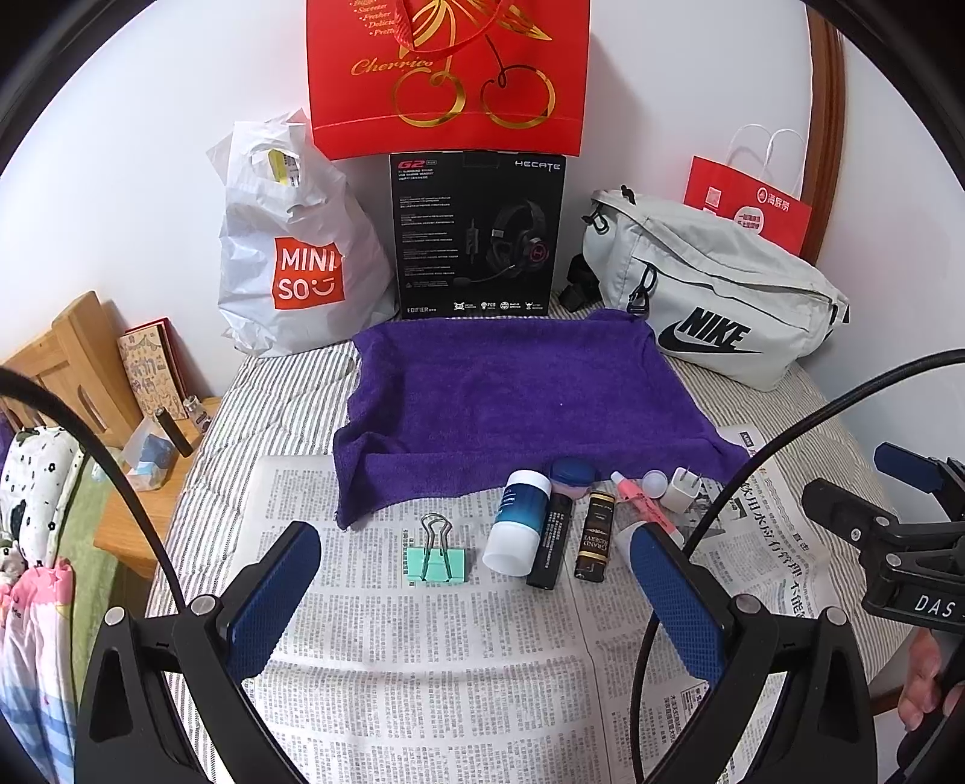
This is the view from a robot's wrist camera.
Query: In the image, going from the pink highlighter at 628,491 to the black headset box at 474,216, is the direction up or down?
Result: Up
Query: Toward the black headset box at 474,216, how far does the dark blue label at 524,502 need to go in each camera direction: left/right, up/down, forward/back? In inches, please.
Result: 1.5 in to the left, 12.0 in up, 5.5 in forward
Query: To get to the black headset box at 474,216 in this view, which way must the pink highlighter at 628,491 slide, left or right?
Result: Left
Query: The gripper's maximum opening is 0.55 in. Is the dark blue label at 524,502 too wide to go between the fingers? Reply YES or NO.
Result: YES
